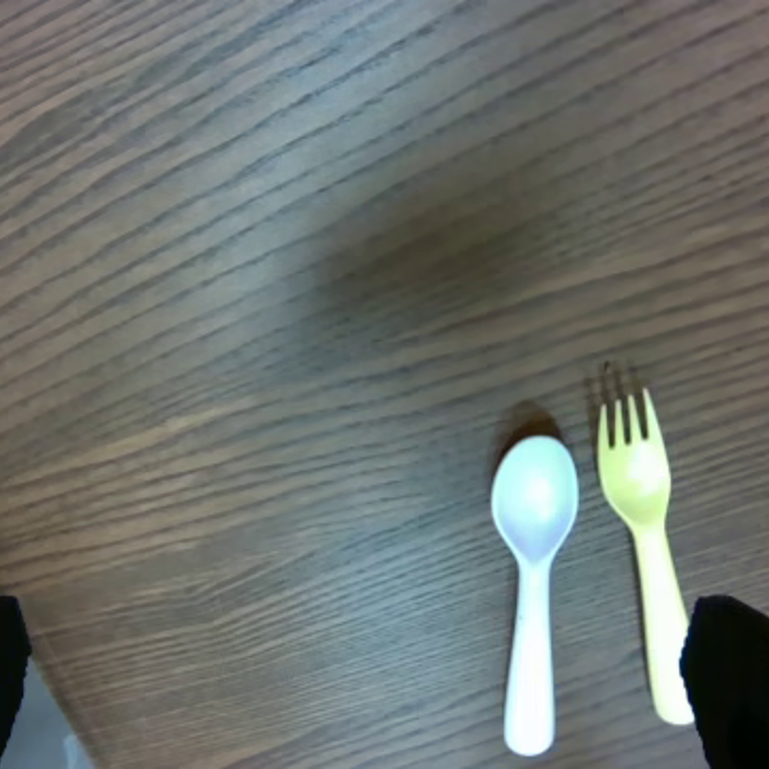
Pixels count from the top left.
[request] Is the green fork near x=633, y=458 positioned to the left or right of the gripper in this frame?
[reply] right
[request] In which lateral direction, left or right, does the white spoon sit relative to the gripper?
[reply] right
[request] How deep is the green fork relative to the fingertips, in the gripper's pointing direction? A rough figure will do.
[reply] approx. 6 inches
